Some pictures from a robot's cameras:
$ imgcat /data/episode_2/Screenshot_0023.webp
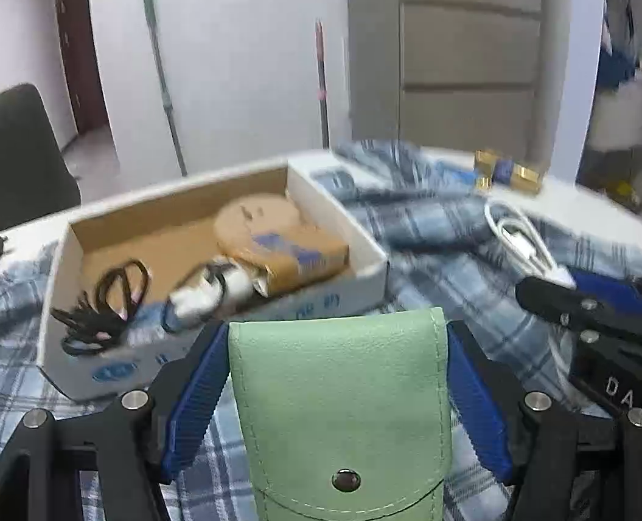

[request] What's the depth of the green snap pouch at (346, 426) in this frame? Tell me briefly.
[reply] Somewhere near 111 millimetres.
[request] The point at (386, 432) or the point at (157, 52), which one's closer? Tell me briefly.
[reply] the point at (386, 432)
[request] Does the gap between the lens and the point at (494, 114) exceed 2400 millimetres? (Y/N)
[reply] N
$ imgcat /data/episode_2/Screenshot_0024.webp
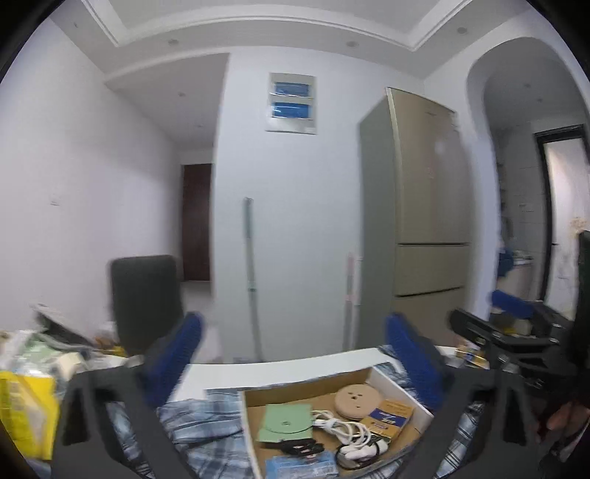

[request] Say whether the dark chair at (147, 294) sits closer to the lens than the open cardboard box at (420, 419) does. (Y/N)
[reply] N
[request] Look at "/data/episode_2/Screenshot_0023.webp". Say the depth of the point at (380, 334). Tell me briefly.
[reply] Close to 117 millimetres.
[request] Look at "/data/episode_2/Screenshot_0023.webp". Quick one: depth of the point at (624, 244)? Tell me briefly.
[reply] That's 306 millimetres.
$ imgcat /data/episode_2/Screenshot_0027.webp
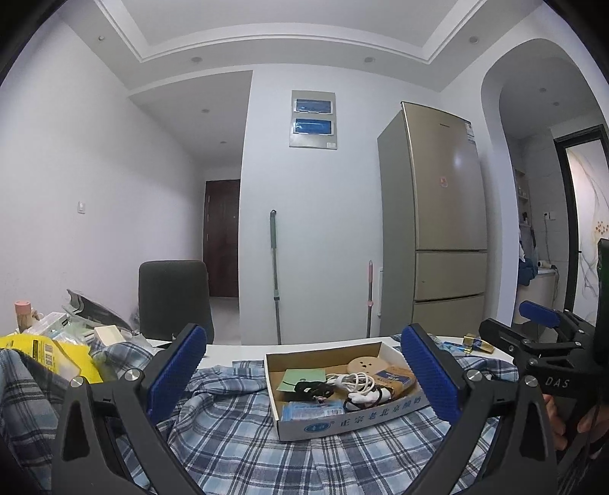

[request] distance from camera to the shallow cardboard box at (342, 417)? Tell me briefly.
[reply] The shallow cardboard box at (342, 417) sits about 227 millimetres away.
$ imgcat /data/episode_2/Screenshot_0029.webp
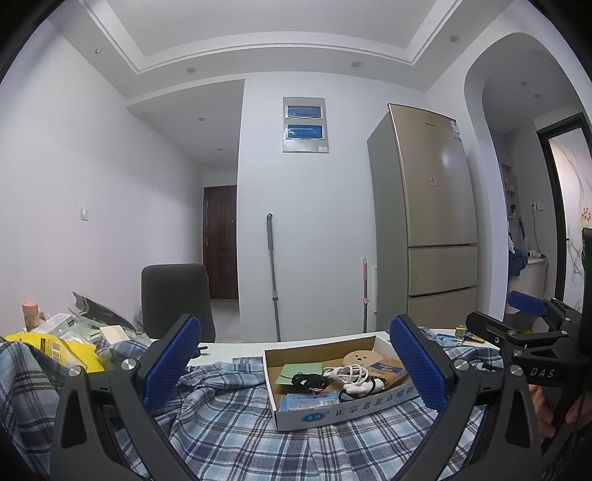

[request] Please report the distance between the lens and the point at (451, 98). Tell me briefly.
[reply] Looks like 1233 millimetres.
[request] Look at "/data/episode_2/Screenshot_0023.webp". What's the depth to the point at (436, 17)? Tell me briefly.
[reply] Maybe 811 millimetres.
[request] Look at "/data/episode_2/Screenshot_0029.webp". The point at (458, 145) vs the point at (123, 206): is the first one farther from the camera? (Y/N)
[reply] N
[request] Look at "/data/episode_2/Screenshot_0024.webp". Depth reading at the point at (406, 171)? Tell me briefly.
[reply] Around 928 millimetres.
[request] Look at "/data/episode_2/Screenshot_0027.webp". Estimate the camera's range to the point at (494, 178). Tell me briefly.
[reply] It's roughly 1137 millimetres from the lens.
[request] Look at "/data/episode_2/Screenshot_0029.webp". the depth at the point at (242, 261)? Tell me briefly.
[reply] 1483 millimetres, roughly.
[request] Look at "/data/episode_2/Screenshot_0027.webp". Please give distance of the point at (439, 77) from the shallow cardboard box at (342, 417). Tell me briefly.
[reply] It comes to 2361 millimetres.
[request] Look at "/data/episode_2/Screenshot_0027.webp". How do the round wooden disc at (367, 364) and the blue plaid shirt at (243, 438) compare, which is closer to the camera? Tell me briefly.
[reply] The blue plaid shirt, it seems.
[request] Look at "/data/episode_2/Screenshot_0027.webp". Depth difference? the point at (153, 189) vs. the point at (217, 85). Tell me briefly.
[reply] Around 640 millimetres, I think.
